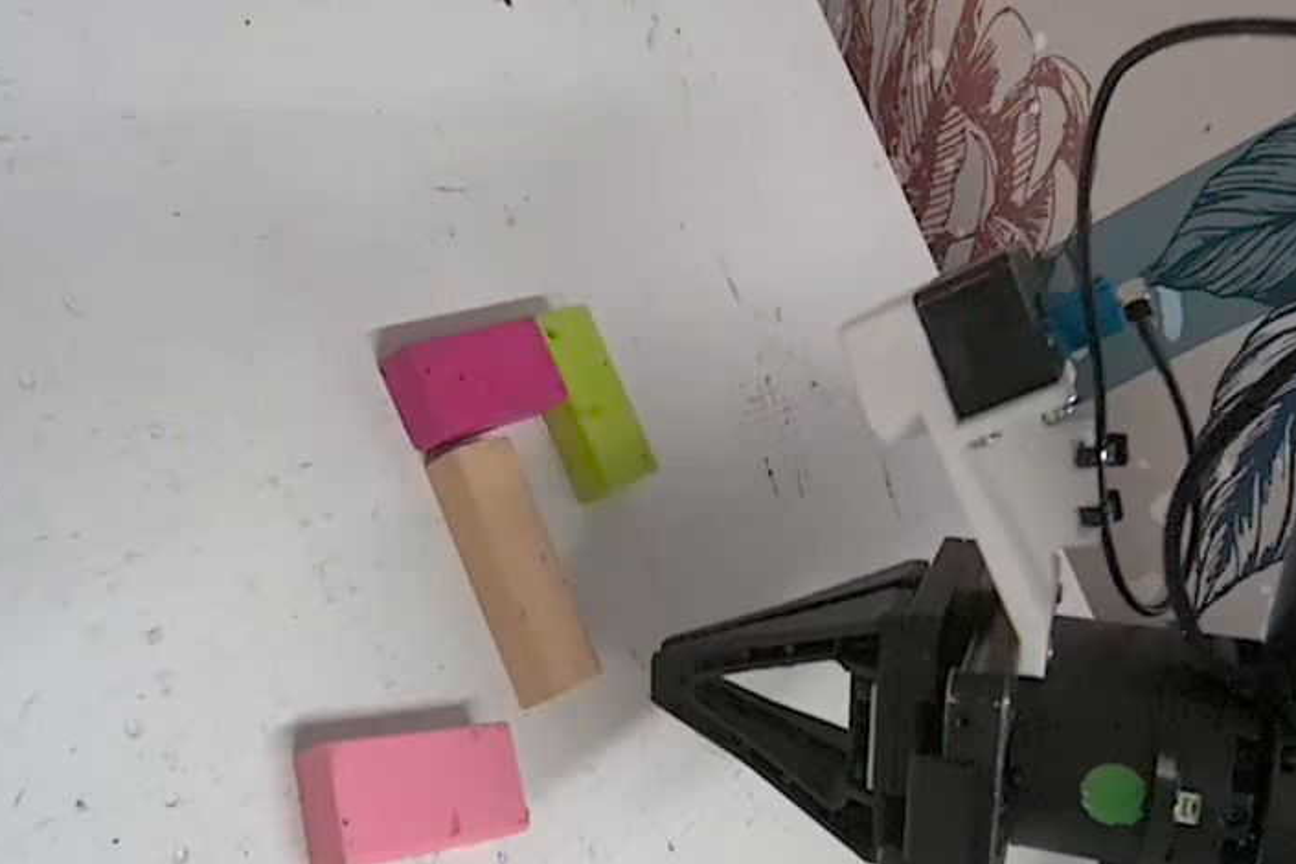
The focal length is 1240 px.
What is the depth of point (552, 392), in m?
0.408
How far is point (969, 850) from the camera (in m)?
0.288
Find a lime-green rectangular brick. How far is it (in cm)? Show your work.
Location: (598, 431)
Endpoints: (544, 317), (620, 486)
Size in the image = sqrt((620 - 544)^2 + (486 - 317)^2) = 185 px
Real size ≈ 5.9 cm
Depth = focal length * real size / size in the image = 1240 * 5.9 / 185 = 39.5 cm
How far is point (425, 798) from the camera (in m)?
0.319
